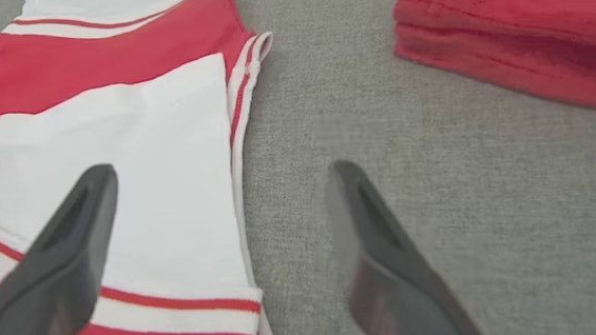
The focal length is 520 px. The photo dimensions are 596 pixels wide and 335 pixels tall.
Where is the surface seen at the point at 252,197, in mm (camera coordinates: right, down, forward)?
(-18, 11, 206)

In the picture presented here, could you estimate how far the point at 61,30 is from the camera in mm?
286

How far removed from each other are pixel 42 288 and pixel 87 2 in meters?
0.271

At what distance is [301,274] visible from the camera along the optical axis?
18.7cm

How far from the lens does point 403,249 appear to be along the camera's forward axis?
0.293 feet

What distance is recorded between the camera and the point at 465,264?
0.589 feet

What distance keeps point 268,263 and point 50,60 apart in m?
0.178

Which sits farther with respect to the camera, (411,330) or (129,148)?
(129,148)

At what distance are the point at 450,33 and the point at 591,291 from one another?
0.098 metres

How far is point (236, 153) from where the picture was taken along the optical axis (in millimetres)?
211

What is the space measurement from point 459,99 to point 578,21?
0.163 feet

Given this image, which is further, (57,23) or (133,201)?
(57,23)

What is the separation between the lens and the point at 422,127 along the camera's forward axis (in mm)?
209

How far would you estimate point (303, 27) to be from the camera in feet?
0.843

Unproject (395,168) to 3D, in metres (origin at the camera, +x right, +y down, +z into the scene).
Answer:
(0.035, 0.000, 0.202)

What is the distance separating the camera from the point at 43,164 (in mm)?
223

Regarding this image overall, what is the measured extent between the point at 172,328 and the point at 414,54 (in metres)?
0.143

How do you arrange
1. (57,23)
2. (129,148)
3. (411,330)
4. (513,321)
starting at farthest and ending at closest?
(57,23), (129,148), (513,321), (411,330)

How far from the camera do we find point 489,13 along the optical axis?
19.2 centimetres

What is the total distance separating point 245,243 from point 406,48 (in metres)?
0.107

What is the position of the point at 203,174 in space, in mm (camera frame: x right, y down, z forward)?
(-37, 3, 207)

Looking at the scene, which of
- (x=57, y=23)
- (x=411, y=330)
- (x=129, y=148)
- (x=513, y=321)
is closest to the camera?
(x=411, y=330)

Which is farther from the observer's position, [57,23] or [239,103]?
[57,23]
